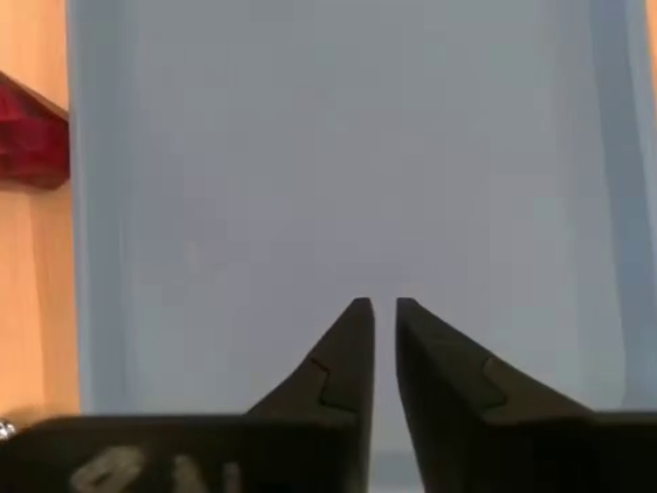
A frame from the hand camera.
Q1. Say which is nearer to the lens: the point at (494, 406) or the point at (114, 151).
A1. the point at (494, 406)

Q2. distance camera the point at (556, 280)
A2. 26.0 centimeters

Q3. What depth would a depth sensor at the camera report for the point at (60, 390)?
A3. 30.2 centimeters

Q4. Depth estimate for the point at (541, 219), please.
A4. 26.3 centimeters

